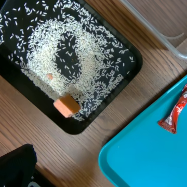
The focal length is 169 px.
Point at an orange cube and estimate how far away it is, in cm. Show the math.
Location: (67, 105)
Opposite edges: (59, 98), (74, 113)
Span in pixels = sqrt((74 - 59)^2 + (113 - 98)^2) = 21 px
True span ≈ 3.7 cm
Depth = focal length * true span / span in pixels = 169 * 3.7 / 21 = 29.8 cm
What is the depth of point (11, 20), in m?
0.303
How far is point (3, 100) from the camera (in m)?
0.345
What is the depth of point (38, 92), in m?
0.323
